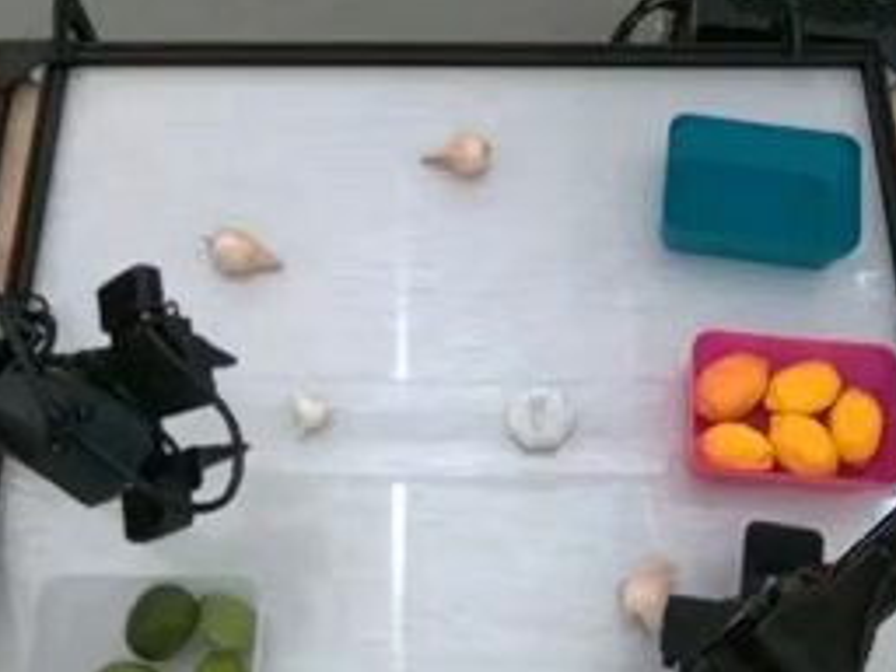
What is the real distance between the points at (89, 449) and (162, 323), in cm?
10.7
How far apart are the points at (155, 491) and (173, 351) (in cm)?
9.3
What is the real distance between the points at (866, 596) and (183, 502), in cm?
42.4
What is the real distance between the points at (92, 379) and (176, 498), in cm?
9.2
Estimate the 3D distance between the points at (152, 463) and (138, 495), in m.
0.024
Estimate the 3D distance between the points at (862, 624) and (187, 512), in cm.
42.1
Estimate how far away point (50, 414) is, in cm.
58.9
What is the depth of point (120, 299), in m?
0.757
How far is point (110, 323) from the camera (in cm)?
76.1
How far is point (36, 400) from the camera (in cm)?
59.1
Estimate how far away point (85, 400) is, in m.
0.603
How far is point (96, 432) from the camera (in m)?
0.609
